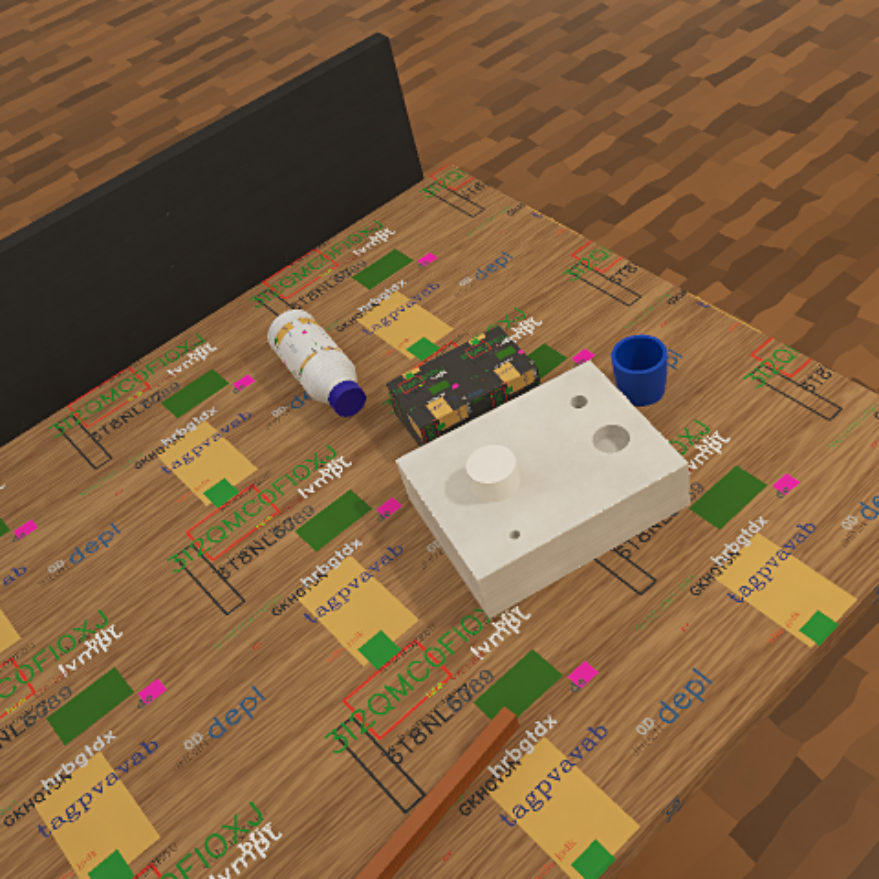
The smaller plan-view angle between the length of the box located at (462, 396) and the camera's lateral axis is 28 degrees.
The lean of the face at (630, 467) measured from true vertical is 90 degrees.
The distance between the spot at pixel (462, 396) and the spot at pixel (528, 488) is 127 mm.
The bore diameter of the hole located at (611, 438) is 29 mm.
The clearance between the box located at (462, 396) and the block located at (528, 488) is 28 mm.
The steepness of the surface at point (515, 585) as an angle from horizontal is 90 degrees.
